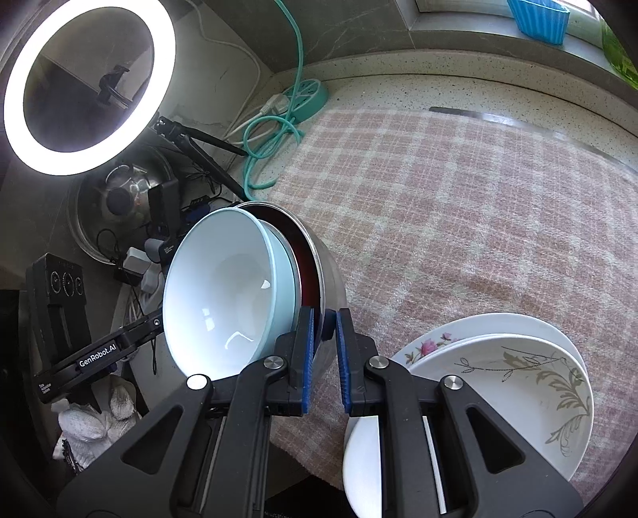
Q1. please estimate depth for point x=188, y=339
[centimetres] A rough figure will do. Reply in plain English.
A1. The range from the camera to point x=188, y=339 is 14cm.

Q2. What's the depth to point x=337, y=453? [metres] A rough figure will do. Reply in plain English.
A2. From the viewpoint of this photo, point x=337, y=453 is 0.19m away.

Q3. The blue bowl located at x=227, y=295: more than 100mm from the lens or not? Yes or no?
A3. yes

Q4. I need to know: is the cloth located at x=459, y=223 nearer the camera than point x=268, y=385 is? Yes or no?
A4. no

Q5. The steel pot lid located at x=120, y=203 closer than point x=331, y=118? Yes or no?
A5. no

